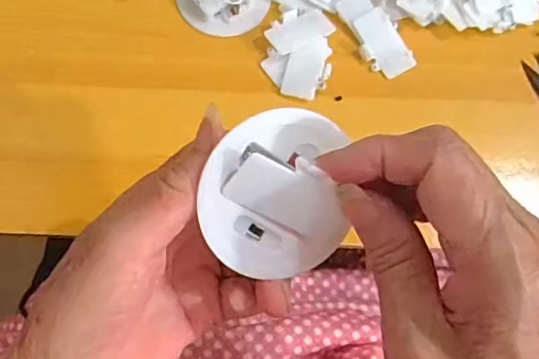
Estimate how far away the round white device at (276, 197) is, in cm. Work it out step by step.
Edge pixels: (274, 108), (274, 280)
Actual span ≈ 6.5 cm
Apparent span = 280 − 108 = 172 px
Focal length ≈ 570 px
Depth = focal length × actual span / apparent span = 570 × 6.5 / 172 = 21.5 cm
